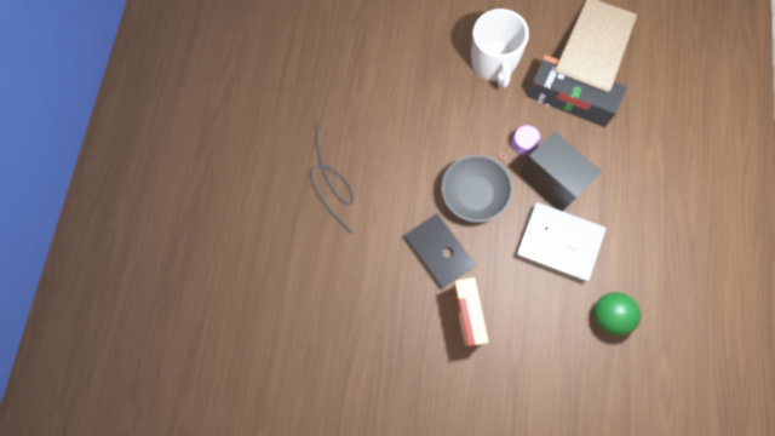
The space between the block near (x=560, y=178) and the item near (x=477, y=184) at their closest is 2.3 centimetres.
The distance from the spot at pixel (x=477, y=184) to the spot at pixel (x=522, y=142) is 9.6 centimetres.
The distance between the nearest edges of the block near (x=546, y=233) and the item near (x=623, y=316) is 2.9 centimetres.
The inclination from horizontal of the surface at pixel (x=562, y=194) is 89°.
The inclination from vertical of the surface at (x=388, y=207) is 90°.
